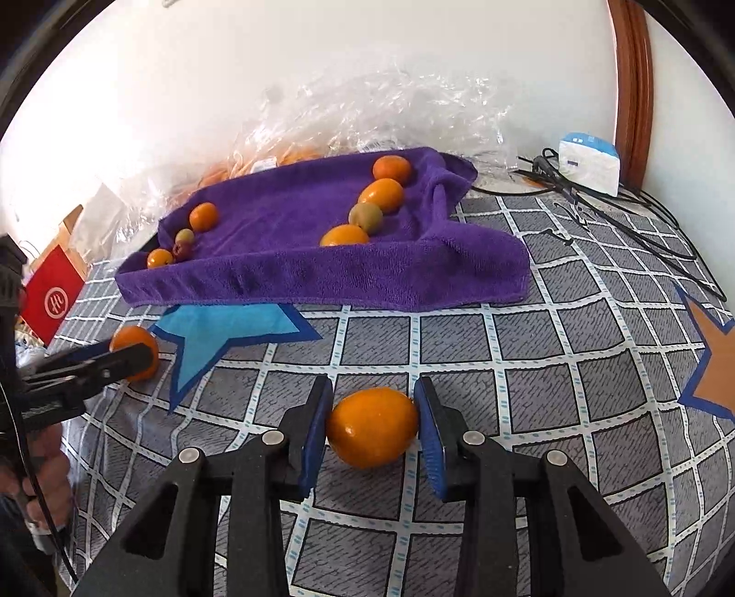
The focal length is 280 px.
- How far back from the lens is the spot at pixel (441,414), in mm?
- The spot at pixel (441,414) lies at roughly 89mm from the camera.
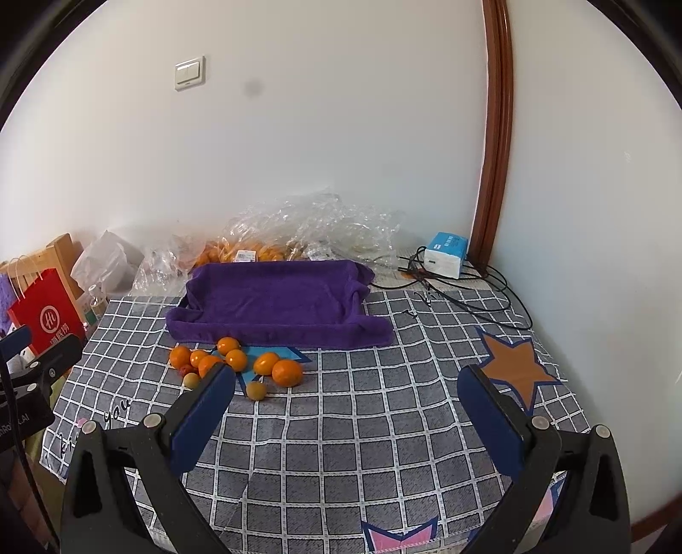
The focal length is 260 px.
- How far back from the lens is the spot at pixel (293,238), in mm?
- The spot at pixel (293,238) lies at roughly 623mm from the camera.
